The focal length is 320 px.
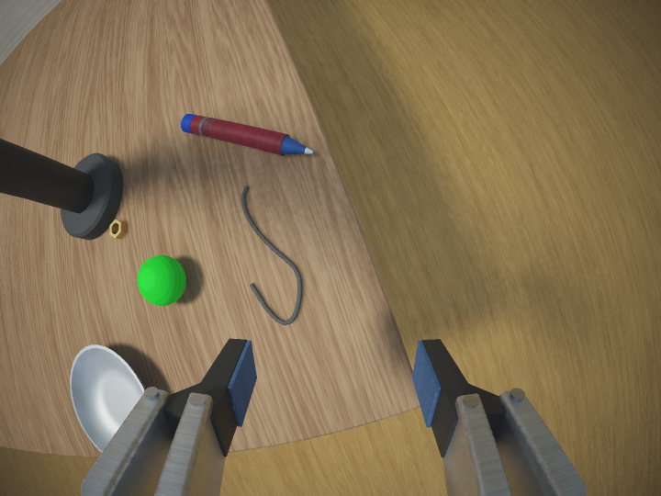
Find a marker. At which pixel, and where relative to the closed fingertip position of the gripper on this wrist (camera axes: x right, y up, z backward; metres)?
(242, 135), offset (-0.070, 0.130, -0.123)

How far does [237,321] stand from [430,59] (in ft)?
3.878

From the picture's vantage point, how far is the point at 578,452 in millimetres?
747

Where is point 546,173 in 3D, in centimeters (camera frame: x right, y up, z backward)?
(74.5, 25.8, -90.3)

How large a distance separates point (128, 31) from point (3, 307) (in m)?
0.439

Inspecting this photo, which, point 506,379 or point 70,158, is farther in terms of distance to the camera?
point 506,379

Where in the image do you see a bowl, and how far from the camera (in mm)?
(103, 392), 239 mm

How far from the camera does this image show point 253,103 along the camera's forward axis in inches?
10.07

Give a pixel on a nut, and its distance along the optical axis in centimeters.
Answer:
(121,229), 25.2 centimeters

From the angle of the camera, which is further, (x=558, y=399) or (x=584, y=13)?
(x=584, y=13)

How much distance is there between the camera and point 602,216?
33.50 inches

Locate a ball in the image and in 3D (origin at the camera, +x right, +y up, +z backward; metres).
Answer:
(162,280), at (-0.122, -0.024, -0.208)

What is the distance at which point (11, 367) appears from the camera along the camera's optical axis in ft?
0.896

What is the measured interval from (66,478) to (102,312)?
1941mm

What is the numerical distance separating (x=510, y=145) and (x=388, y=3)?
0.807m

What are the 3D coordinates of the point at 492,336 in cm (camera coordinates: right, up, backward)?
(49.9, -27.3, -86.9)

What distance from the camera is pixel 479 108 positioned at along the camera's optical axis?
965 millimetres

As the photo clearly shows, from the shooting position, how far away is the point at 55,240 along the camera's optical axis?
277 millimetres

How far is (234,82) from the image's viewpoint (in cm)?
26.3

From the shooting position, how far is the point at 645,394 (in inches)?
28.38
